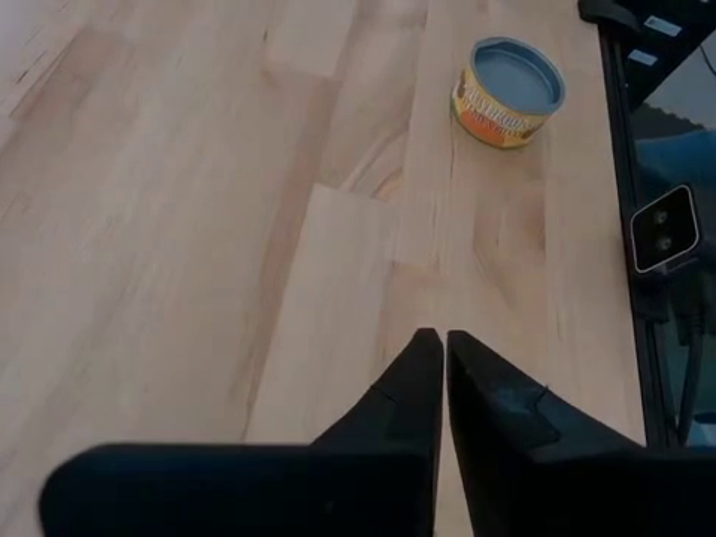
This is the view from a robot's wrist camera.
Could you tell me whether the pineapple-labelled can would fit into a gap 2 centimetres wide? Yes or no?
no

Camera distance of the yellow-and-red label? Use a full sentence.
From where the picture was taken, the yellow-and-red label is about 29.8 centimetres away.

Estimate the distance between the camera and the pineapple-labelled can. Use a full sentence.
The z-distance from the camera to the pineapple-labelled can is 29.9 centimetres.

